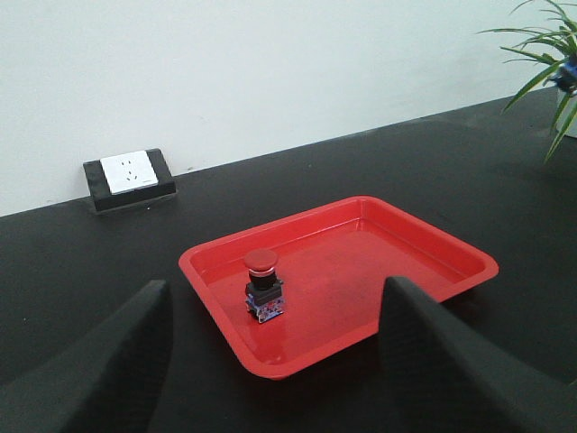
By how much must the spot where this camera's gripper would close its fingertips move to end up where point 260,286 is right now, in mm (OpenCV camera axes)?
(-21, 69, 370)

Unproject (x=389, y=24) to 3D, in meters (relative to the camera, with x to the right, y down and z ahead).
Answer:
(0.265, -0.414, 1.075)

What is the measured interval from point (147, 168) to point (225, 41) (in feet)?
0.991

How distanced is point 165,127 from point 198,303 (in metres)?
0.472

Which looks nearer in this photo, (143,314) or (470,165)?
(143,314)

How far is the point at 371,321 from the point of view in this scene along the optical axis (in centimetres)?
49.7

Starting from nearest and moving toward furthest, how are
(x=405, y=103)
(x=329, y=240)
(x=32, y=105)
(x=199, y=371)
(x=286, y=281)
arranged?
(x=199, y=371), (x=286, y=281), (x=329, y=240), (x=32, y=105), (x=405, y=103)

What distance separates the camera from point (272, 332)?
1.604ft

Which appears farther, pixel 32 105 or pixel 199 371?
pixel 32 105

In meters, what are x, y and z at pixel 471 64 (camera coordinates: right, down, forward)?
(0.541, -0.371, 1.254)

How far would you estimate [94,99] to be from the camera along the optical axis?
2.724 ft

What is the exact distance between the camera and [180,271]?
0.618 metres

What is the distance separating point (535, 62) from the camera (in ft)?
4.495

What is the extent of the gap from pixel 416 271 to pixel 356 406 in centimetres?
22.5

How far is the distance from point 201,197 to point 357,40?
0.538 metres

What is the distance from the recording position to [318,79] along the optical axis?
1039 millimetres

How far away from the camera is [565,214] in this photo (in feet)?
2.272

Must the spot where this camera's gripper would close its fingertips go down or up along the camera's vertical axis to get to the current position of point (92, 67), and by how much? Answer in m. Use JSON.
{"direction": "up", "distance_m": 0.265}

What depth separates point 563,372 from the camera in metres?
0.424

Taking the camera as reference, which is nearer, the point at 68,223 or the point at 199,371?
the point at 199,371

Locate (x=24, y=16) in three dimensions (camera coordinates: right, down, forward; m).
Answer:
(-0.418, -0.297, 0.735)

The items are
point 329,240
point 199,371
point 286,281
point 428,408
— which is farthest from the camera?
point 329,240

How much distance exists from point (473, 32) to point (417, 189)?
25.65 inches

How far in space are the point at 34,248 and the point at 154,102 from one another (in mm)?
350

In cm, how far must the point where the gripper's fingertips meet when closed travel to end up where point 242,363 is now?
32.0

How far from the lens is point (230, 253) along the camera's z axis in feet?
2.043

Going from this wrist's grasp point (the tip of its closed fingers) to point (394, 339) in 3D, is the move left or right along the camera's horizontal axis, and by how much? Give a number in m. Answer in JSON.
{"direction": "right", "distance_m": 0.028}
